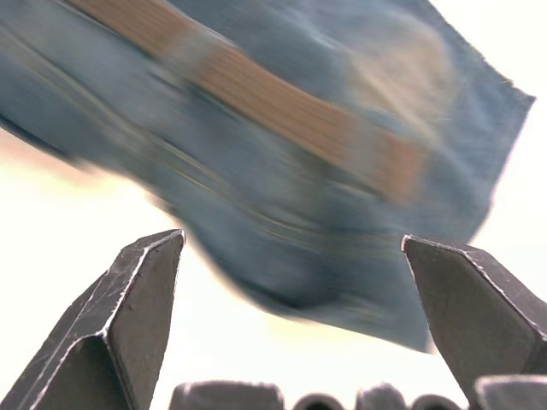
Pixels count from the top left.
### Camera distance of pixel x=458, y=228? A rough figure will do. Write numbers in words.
Eighteen centimetres.

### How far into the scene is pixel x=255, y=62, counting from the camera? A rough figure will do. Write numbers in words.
Sixteen centimetres.

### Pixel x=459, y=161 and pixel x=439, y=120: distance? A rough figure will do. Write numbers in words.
Three centimetres.

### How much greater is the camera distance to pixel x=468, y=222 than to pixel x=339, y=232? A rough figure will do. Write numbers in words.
Four centimetres.

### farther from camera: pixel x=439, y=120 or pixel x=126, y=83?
Pixel x=439, y=120.

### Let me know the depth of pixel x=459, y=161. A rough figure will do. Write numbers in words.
Twenty centimetres.

